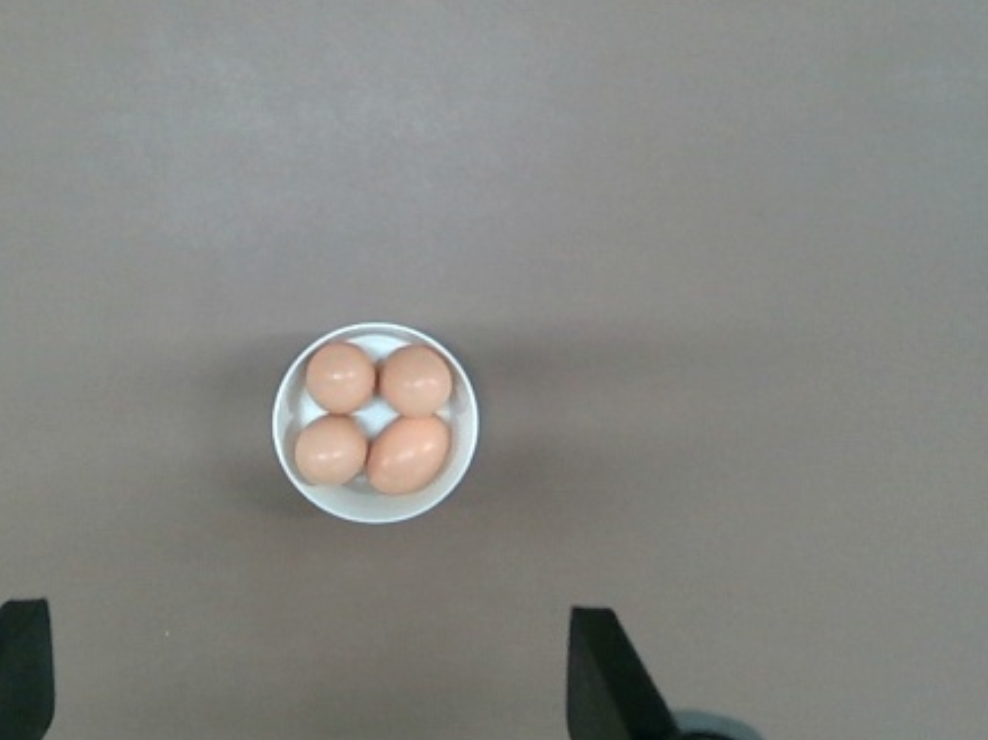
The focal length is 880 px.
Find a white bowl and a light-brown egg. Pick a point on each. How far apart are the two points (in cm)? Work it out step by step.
White bowl: pixel (353, 500), depth ≈ 52.7 cm
Light-brown egg: pixel (332, 443), depth ≈ 50.8 cm
Gap across the image ≈ 3.9 cm
Depth gap = 52.7 - 50.8 = 1.9 cm
Total distance = sqrt(gap across the image^2 + depth gap^2) = sqrt(3.9^2 + 1.9^2) = 4.3 cm
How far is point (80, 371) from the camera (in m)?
0.554
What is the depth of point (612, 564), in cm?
57.4
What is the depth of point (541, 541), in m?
0.571
